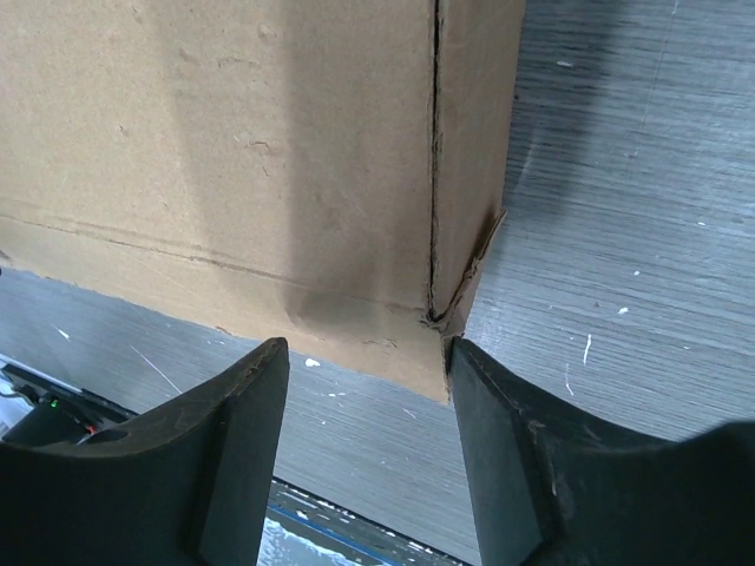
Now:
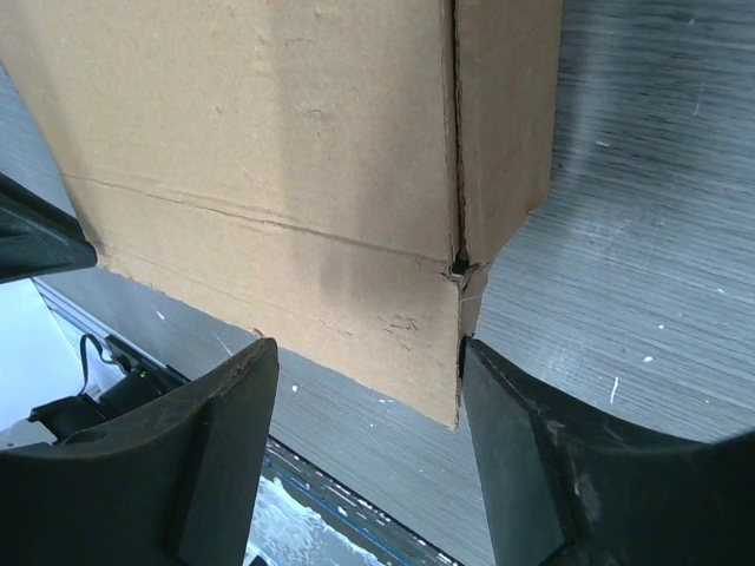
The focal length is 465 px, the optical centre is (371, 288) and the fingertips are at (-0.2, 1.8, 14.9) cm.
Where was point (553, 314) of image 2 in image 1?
[515, 273]
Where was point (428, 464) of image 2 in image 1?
[390, 454]
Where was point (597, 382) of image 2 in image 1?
[568, 343]
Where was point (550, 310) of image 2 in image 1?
[513, 270]
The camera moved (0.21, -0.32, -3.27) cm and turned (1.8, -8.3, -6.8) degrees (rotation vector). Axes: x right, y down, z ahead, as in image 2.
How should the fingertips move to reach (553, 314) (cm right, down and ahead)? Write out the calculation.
In image 1: (515, 273)
Lens distortion: small
Without the rotation = (515, 273) rotated by (-1.8, 8.3, 6.8) degrees = (593, 309)
Shift in x = 593 - 553 = 40 px
Pixels from centre = 593 - 371 = 222 px
Depth = (focal length * move right - pixels from centre * move ahead) / shift = (465 * 0.21 - 222 * (-3.27)) / 40 = (97.65 - (-725.94)) / 40 = 823.59 / 40 = 20.6 cm
Right of the camera = (x - centre x) * depth / focal length = (553 - 371) * 20.6 / 465 = 8.1 cm
Down from the camera = (y - centre y) * depth / focal length = (314 - 288) * 20.6 / 465 = 1.2 cm
Offset = (right, down, depth) - fingertips = (8.1, 1.2, 20.6) - (-0.2, 1.8, 14.9) = (8.3, -0.6, 5.7) cm
Would closing now pinch that exact spot? no
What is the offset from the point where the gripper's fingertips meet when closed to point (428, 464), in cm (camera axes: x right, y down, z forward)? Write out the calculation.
In image 1: (390, 454)
Lens distortion: small
Without the rotation = (390, 454) rotated by (-1.8, 8.3, 6.8) degrees = (437, 478)
Shift in y = 478 - 464 = 14 px
Pixels from centre = 478 - 288 = 190 px
Depth = (focal length * move down - pixels from centre * move ahead) / shift = (465 * (-0.32) - 190 * (-3.27)) / 14 = (-148.8 - (-621.3)) / 14 = 472.5 / 14 = 33.8 cm
Right of the camera = (x - centre x) * depth / focal length = (428 - 371) * 33.8 / 465 = 4.1 cm
Down from the camera = (y - centre y) * depth / focal length = (464 - 288) * 33.8 / 465 = 12.8 cm
Offset = (right, down, depth) - fingertips = (4.1, 12.8, 33.8) - (-0.2, 1.8, 14.9) = (4.3, 11.0, 18.9) cm
Would closing now pinch that exact spot? no
